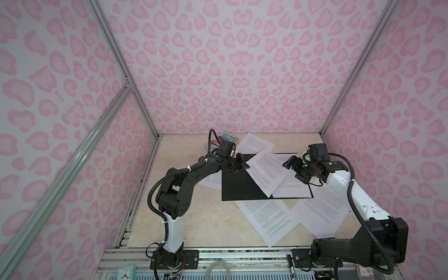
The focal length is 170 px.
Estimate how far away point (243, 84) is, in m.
0.996
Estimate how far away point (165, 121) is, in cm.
118.2
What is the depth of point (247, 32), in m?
0.810
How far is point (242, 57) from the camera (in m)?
0.892
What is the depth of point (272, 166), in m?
1.053
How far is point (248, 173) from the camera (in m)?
0.888
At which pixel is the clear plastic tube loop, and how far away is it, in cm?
(229, 278), 70.1 cm
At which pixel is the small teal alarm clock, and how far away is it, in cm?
(129, 272), 70.2 cm
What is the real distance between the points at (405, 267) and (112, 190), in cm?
131.0
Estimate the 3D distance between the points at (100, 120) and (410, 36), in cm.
127.7
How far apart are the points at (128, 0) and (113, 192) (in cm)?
84.0
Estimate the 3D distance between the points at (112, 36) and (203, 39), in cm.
40.6
